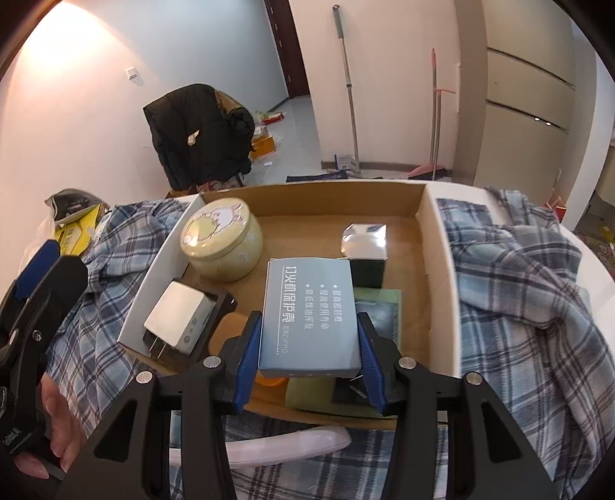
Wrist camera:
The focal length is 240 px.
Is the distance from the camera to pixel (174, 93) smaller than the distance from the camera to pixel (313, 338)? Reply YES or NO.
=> NO
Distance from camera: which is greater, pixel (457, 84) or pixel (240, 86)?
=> pixel (240, 86)
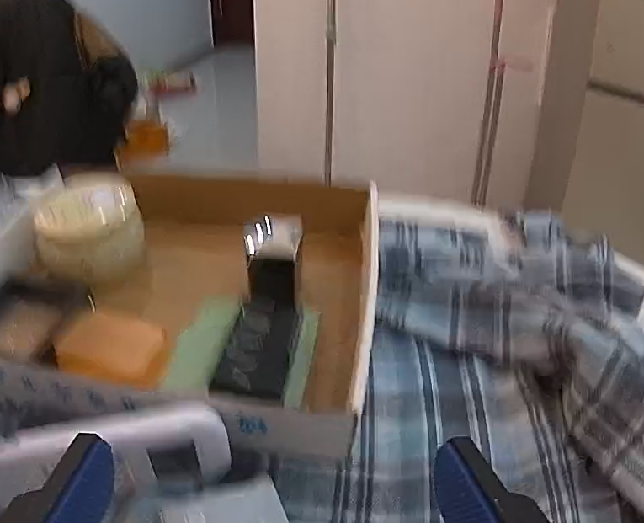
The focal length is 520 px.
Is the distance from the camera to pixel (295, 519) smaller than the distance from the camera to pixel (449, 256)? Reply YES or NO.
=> YES
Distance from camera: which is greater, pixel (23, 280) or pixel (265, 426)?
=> pixel (23, 280)
